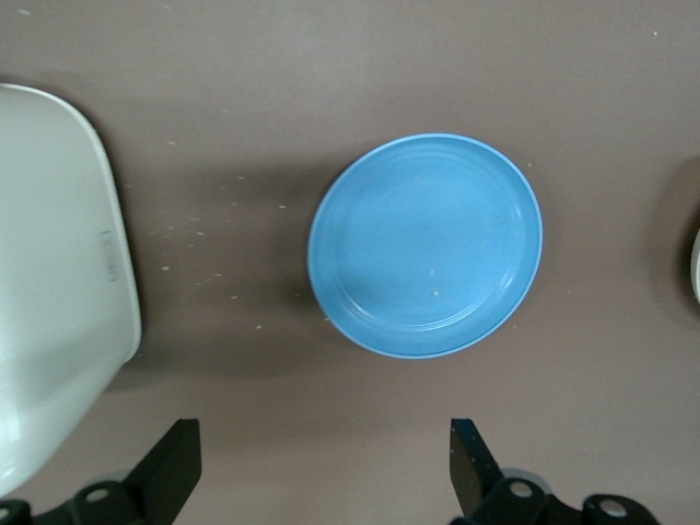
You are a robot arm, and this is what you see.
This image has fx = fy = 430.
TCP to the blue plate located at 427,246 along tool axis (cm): 21.7
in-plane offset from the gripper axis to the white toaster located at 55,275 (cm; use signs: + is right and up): [-16.5, 5.0]
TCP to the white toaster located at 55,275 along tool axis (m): 0.087
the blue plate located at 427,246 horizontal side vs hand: right
